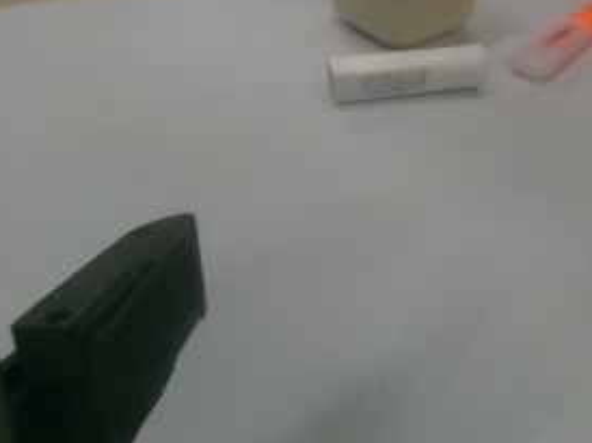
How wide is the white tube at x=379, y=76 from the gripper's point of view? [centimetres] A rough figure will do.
2 centimetres
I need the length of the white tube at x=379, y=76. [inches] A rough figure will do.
3 inches
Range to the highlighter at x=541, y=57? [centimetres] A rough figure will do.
29 centimetres
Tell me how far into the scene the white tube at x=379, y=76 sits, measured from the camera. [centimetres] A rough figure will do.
25 centimetres
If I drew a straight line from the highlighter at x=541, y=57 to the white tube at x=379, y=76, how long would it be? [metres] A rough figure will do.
0.11 metres
